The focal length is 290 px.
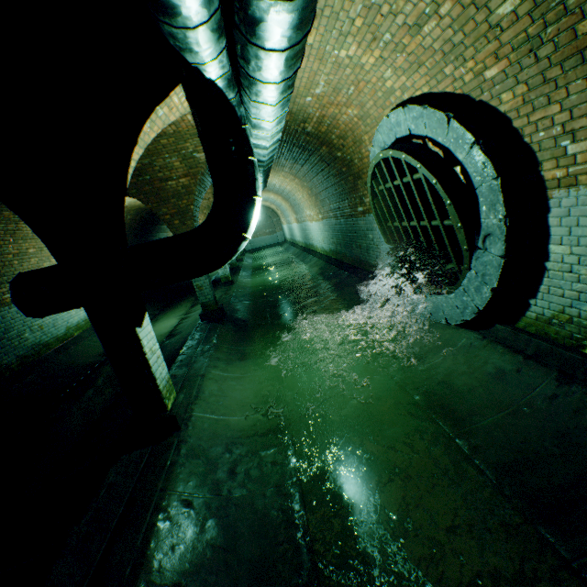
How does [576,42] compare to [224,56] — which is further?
[224,56]

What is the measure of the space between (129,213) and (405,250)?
12.7 m

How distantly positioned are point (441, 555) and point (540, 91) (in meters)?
3.97

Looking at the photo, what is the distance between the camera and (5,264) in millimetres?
7664

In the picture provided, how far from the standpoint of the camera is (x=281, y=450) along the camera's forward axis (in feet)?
11.4

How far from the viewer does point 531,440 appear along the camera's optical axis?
278 cm

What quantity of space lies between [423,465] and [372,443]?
23.0 inches

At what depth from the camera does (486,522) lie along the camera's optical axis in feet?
7.82

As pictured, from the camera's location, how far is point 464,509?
252 cm

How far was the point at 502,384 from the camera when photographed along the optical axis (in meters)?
3.45

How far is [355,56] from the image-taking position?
3.88m

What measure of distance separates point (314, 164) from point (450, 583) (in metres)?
9.35

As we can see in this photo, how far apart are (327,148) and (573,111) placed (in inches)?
218

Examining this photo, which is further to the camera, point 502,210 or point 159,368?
point 159,368

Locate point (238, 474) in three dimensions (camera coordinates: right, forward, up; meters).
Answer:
(-0.60, 3.21, -1.98)

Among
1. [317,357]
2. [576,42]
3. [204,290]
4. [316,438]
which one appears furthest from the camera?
[204,290]

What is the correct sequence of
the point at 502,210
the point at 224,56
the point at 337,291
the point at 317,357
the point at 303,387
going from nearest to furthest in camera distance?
the point at 224,56 → the point at 502,210 → the point at 303,387 → the point at 317,357 → the point at 337,291

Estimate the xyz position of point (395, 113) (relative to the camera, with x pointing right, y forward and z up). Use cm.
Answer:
(146, 418, 257)

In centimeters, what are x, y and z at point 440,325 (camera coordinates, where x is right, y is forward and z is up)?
(248, 495, -53)

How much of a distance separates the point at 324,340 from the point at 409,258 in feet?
8.07

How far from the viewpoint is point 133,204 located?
12.0 m

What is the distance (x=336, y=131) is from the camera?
6.28 meters

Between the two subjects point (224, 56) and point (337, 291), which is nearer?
point (224, 56)
